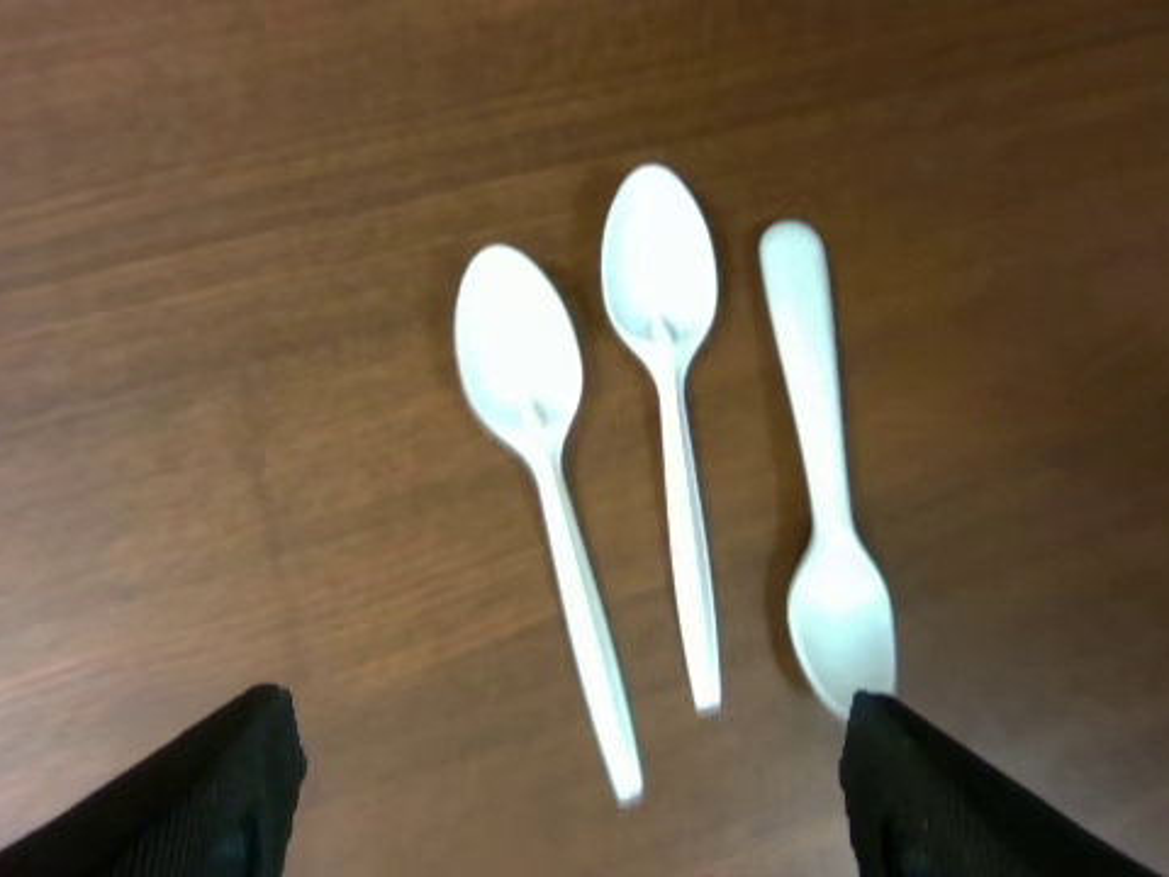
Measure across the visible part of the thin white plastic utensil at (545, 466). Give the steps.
Actual size ≈ 17.1 cm
Opposite edges: (490, 246), (629, 802)
Size in pixels = √((629 - 490)² + (802 - 246)²) = 573 px
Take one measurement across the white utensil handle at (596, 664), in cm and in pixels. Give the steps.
Actual size ≈ 10.4 cm
Opposite edges: (546, 461), (631, 803)
Size in pixels = √((631 - 546)² + (803 - 461)²) = 352 px
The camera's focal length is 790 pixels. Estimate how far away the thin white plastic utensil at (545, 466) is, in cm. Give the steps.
Depth = focal length · actual size / size in pixels = 790 · 17.1 / 573 = 23.6 cm
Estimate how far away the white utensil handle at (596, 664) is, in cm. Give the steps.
Depth = focal length · actual size / size in pixels = 790 · 10.4 / 352 = 23.3 cm
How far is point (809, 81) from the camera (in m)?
0.283
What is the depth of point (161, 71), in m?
0.254
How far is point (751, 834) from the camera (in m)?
0.235
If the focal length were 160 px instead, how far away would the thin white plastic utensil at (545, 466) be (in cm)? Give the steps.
Depth = focal length · actual size / size in pixels = 160 · 17.1 / 573 = 4.8 cm
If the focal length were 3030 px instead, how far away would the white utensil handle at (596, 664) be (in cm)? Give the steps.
Depth = focal length · actual size / size in pixels = 3030 · 10.4 / 352 = 89.5 cm
